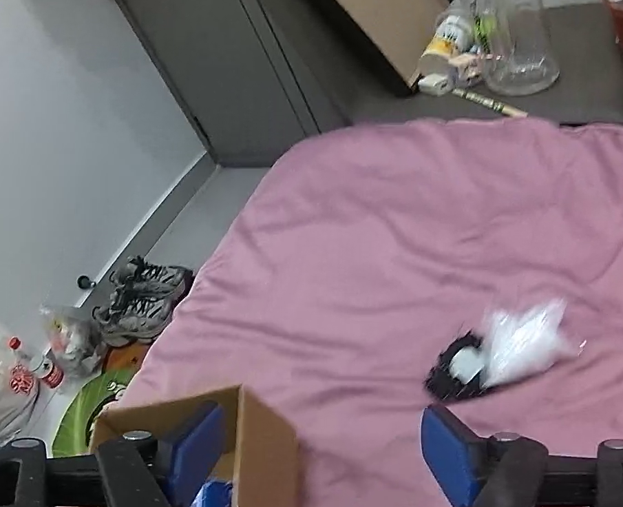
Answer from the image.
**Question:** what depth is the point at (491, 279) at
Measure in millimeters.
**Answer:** 427 millimeters

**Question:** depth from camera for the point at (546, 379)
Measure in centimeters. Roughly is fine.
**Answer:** 34 centimeters

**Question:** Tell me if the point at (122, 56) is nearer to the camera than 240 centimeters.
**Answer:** yes

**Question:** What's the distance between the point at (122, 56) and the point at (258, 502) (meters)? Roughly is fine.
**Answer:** 1.46 meters

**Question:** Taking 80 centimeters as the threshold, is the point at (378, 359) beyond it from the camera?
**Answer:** no

